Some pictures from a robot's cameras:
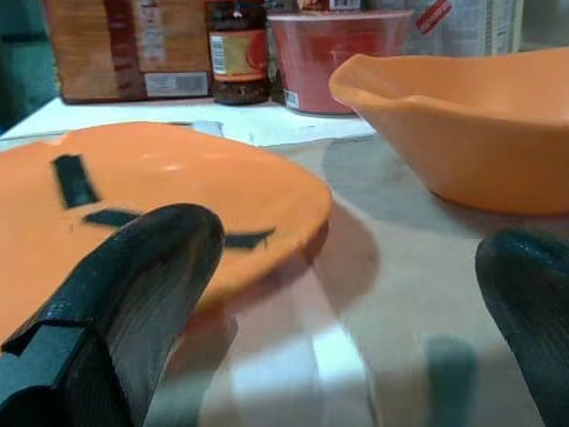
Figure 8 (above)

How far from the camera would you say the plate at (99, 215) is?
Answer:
231 mm
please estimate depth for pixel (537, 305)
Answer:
79 mm
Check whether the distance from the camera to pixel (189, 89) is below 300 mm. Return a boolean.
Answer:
false
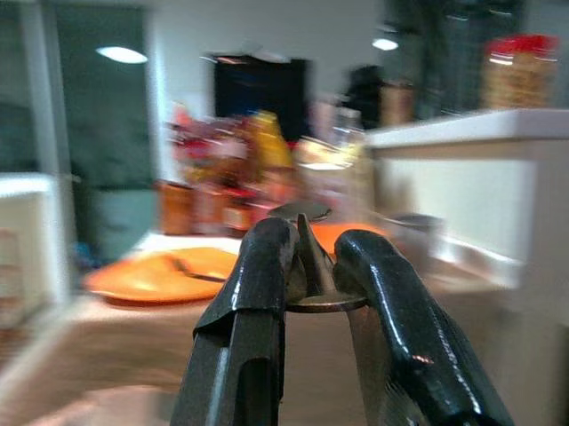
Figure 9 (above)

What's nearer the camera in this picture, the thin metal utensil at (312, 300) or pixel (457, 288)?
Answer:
the thin metal utensil at (312, 300)
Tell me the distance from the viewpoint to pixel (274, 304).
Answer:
63 mm
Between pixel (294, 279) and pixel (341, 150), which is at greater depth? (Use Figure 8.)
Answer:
pixel (341, 150)
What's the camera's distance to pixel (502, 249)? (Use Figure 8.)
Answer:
89 mm
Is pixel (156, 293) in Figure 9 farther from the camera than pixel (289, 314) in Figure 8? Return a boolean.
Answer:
true
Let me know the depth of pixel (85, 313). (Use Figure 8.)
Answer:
65 mm
